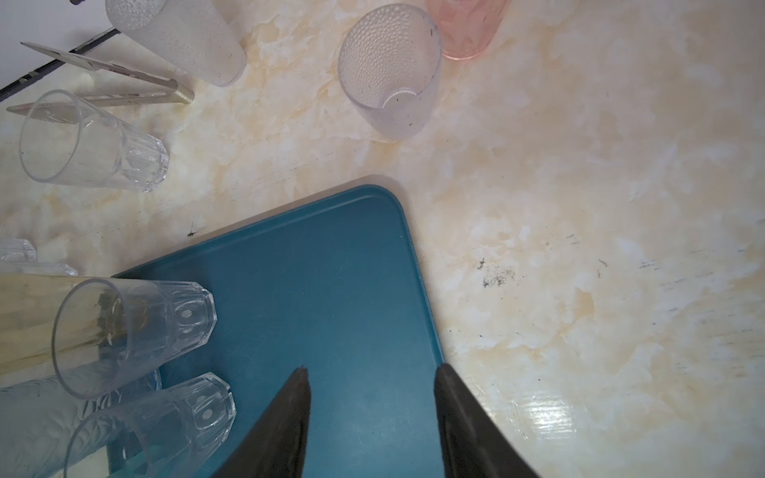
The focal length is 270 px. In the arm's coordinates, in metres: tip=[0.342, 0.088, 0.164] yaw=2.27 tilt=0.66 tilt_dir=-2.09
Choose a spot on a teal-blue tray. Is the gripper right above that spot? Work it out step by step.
Teal-blue tray: at (312, 279)
Going straight down, the gripper lands at: (418, 318)
Gap right in the picture ≈ -0.103 m
Gap up in the picture ≈ 0.031 m
Picture right, in the arm's axes = (cos(yaw), sin(yaw)) = (cos(2.27), sin(2.27)) = (-0.644, 0.765)
Picture up, in the arm's axes = (-sin(yaw), cos(yaw)) = (-0.765, -0.644)
Move = gap right · picture right + gap up · picture up = -0.103 · (-0.644, 0.765) + 0.031 · (-0.765, -0.644) = (0.043, -0.099) m
New position = tip + move = (0.342, 0.088) + (0.043, -0.099) = (0.385, -0.011) m
Length of the move = √(0.043² + (-0.099)²) = 0.108 m
Lined up (within 0.02 m)? 0.108 ≥ 0.02, so no
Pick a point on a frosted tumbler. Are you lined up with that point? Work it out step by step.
Frosted tumbler: at (131, 326)
Going straight down, the gripper lands at: (418, 318)
Gap right in the picture ≈ -0.211 m
Gap up in the picture ≈ -0.003 m
Picture right, in the arm's axes = (cos(yaw), sin(yaw)) = (cos(2.27), sin(2.27)) = (-0.644, 0.765)
Picture up, in the arm's axes = (-sin(yaw), cos(yaw)) = (-0.765, -0.644)
Move = gap right · picture right + gap up · picture up = -0.211 · (-0.644, 0.765) + (-0.003) · (-0.765, -0.644) = (0.138, -0.159) m
New position = tip + move = (0.342, 0.088) + (0.138, -0.159) = (0.480, -0.071) m
Length of the move = √(0.138² + (-0.159)²) = 0.211 m
Lined up (within 0.02 m)? 0.211 ≥ 0.02, so no
